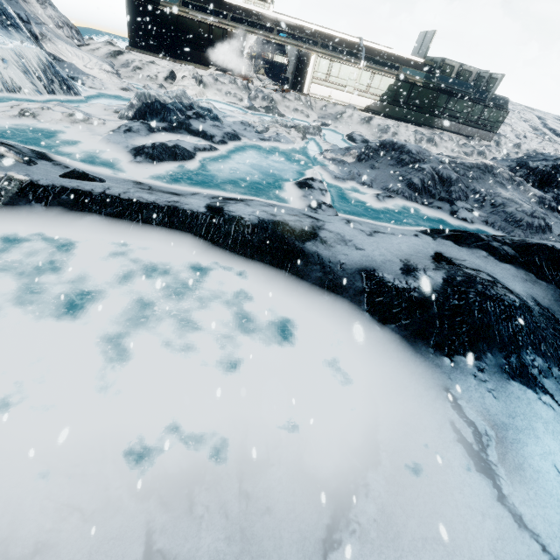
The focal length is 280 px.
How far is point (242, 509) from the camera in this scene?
2.74 meters

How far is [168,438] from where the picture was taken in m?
3.18

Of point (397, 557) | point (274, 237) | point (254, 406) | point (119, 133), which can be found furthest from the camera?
point (119, 133)

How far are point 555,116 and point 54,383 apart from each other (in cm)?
7408

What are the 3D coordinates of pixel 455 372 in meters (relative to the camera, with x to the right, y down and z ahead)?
(2.84, 1.50, 4.54)

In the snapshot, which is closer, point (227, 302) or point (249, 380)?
point (249, 380)

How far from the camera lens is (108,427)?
3143 millimetres

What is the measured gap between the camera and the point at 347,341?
480cm

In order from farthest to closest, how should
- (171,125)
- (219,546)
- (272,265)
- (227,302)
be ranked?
(171,125) > (272,265) > (227,302) > (219,546)

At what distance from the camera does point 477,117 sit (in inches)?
996

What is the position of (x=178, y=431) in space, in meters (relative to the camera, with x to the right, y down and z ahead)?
(-1.18, 1.77, 3.26)

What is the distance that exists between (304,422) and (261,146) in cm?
1208

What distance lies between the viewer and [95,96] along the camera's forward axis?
13.1 m

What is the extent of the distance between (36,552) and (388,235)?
26.2 feet

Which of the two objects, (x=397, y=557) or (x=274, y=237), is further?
(x=274, y=237)

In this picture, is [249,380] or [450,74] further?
[450,74]

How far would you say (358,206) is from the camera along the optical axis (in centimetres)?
1005

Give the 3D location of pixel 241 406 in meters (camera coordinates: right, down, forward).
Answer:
(-0.50, 1.64, 3.63)

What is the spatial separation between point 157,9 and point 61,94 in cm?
1483

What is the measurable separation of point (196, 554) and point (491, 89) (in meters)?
35.1

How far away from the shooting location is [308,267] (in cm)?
579

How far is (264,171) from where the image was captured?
1091 centimetres

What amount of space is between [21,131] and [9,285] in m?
7.24
